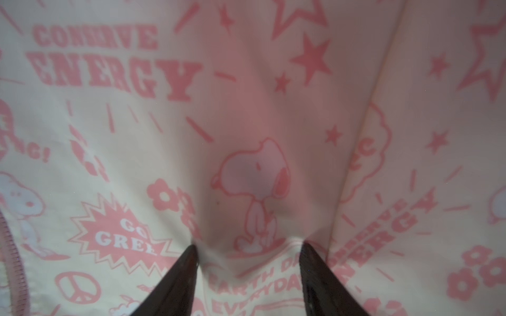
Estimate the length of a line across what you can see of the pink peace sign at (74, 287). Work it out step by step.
Physical size: about 3.1 cm
Endpoints: (56, 285), (101, 291)
Size in pixels = sqrt((101 - 56)^2 + (291 - 285)^2) = 45 px
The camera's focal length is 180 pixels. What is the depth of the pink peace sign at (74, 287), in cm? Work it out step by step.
Distance = focal length * physical size / size in pixels = 180 * 3.1 / 45 = 12.4 cm
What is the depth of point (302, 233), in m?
0.097
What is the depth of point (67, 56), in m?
0.064
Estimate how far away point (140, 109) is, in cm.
6.9
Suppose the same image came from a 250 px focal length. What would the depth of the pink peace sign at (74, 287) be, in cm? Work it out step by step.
Distance = focal length * physical size / size in pixels = 250 * 3.1 / 45 = 17.2 cm
